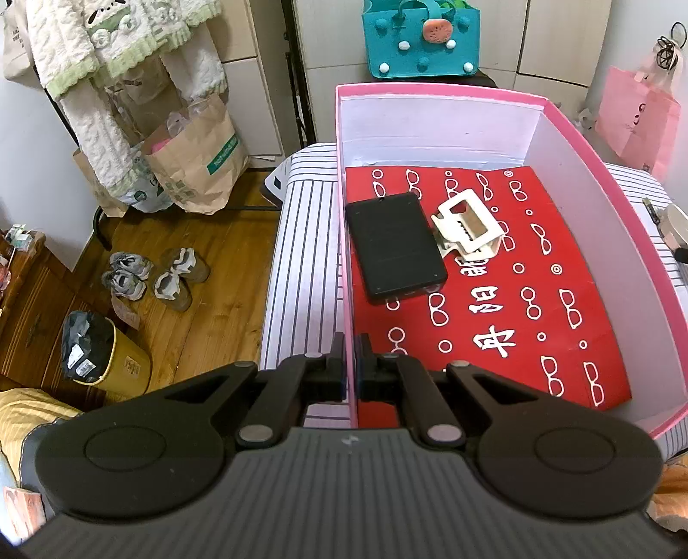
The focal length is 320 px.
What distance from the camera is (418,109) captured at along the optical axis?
0.859 feet

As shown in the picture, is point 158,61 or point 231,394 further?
point 158,61

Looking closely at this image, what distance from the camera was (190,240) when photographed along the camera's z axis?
47.44 inches

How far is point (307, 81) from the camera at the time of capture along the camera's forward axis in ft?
3.04

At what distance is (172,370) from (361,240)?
37.44 inches

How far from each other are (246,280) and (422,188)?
2.948 feet

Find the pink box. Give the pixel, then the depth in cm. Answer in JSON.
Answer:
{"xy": [610, 181], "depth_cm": 17.8}

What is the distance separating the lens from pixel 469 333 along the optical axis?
0.714ft

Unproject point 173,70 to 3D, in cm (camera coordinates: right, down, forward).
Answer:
(-57.6, -64.4, 80.0)

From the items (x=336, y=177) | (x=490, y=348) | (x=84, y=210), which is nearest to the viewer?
(x=490, y=348)

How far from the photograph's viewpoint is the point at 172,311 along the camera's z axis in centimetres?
103.0

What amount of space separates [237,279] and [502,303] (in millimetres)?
997

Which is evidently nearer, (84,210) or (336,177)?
(336,177)

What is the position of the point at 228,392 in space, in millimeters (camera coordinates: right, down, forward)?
(-31, 34, 76)

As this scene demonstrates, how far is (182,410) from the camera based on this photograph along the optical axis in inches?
2.39

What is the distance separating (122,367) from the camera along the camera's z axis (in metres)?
0.73

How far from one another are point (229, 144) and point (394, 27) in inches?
26.23

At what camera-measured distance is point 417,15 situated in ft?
1.93
